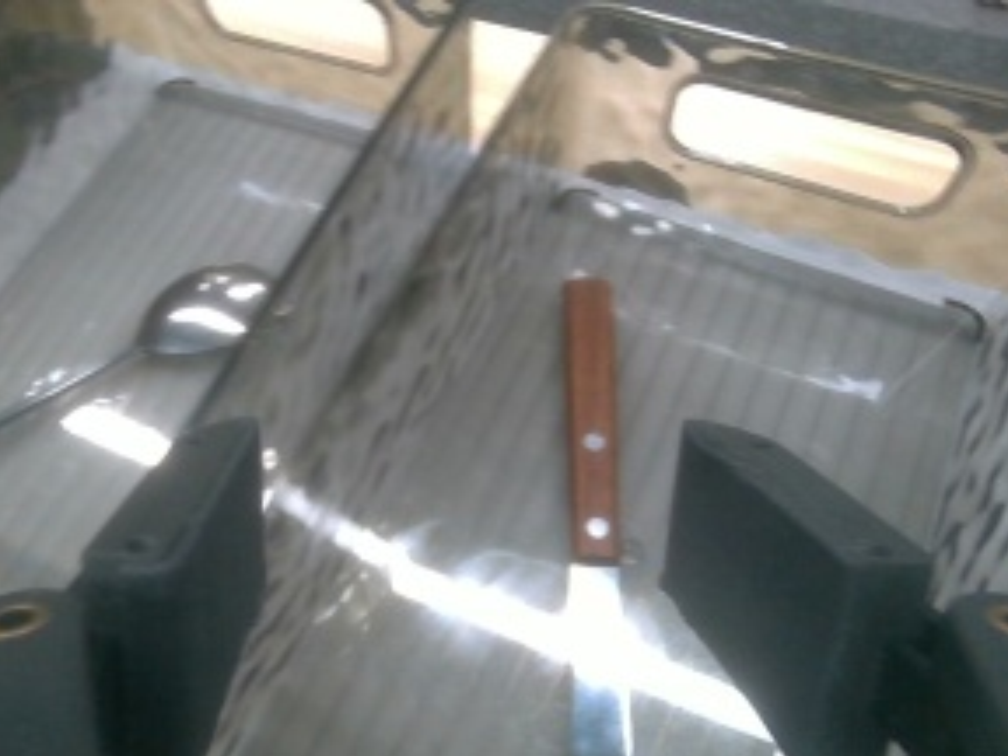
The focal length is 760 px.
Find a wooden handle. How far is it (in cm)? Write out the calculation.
Position in the image: (586, 292)
Opposite edges: (587, 278), (596, 561)
Span in pixels = √((596 - 587)² + (561 - 278)²) = 283 px
True span ≈ 9.4 cm
Depth = focal length · true span / span in pixels = 760 · 9.4 / 283 = 25.2 cm
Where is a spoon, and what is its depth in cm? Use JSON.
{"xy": [204, 306], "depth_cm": 28.1}
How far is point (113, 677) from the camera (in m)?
0.07
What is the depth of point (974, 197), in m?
0.22
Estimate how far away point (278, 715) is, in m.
0.21
